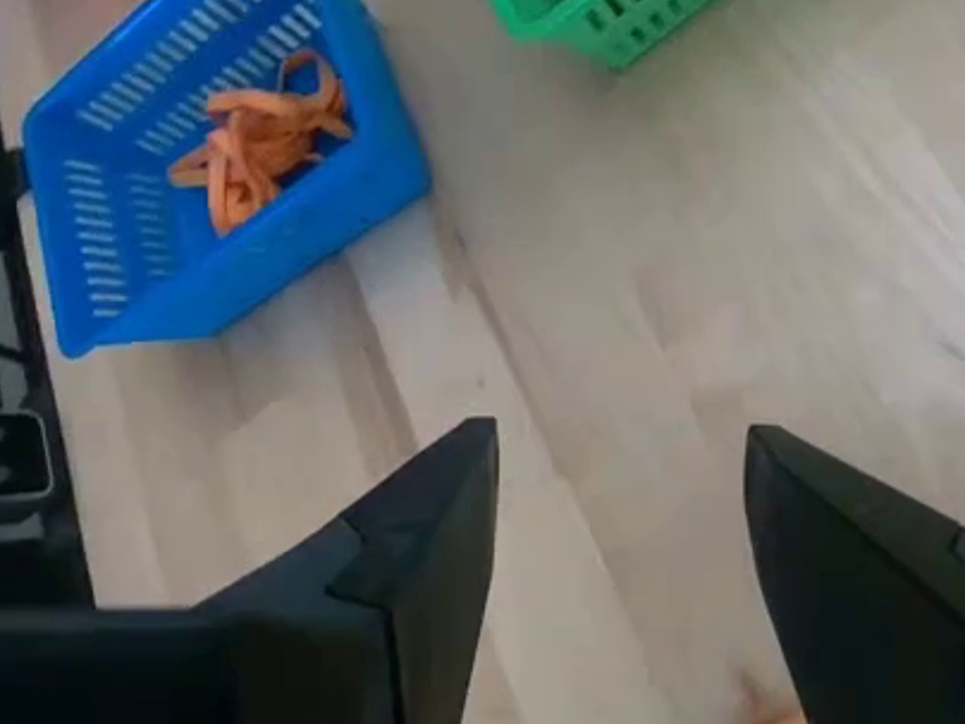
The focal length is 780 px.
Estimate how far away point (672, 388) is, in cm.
23.6
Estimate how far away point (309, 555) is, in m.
0.065
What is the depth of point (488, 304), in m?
0.270
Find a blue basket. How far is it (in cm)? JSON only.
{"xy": [199, 39], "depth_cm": 30.3}
